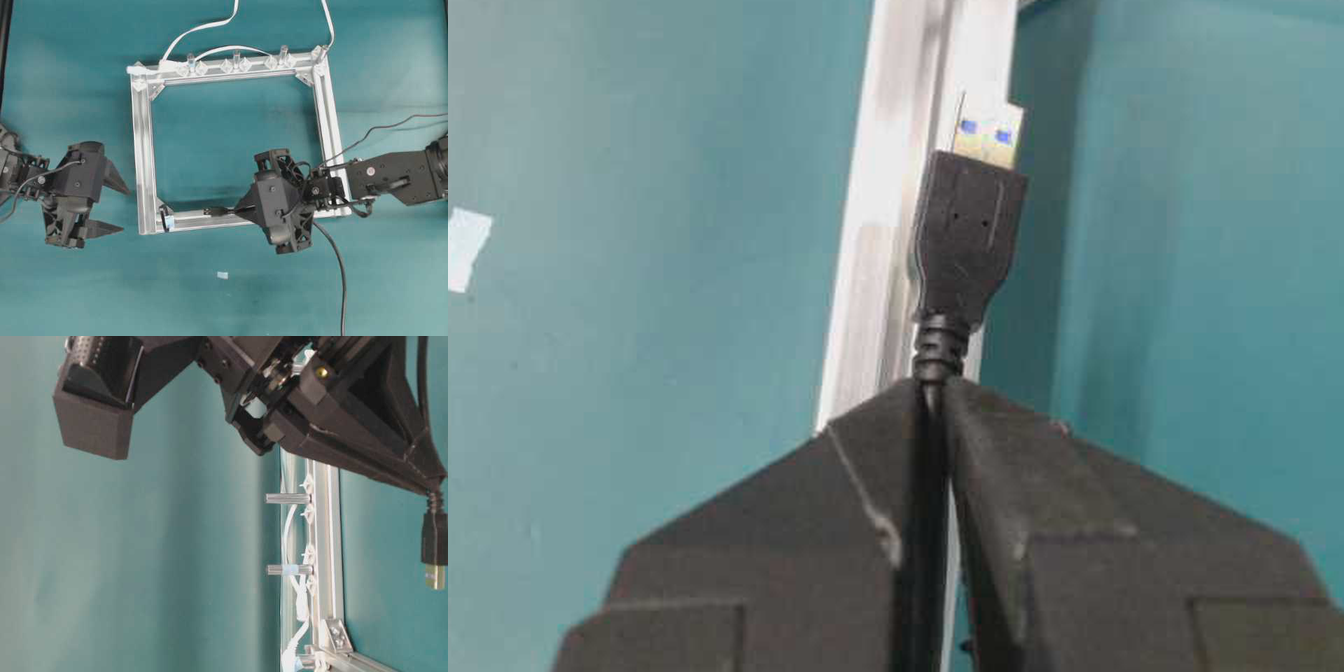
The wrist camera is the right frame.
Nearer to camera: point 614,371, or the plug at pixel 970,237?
Of point 614,371 and the plug at pixel 970,237, nearest the camera position is the plug at pixel 970,237.
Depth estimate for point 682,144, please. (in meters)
Seen from the camera, point 682,144 lies at a depth of 0.240 meters.
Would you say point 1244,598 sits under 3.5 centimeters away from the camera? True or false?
False.
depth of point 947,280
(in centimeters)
The estimated depth of point 947,280 from the camera is 16.1 centimeters.
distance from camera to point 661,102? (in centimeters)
The range from the camera to point 661,102 is 24.3 centimeters.
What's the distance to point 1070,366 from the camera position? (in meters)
Point 1070,366 appears at a camera distance of 0.233 meters.
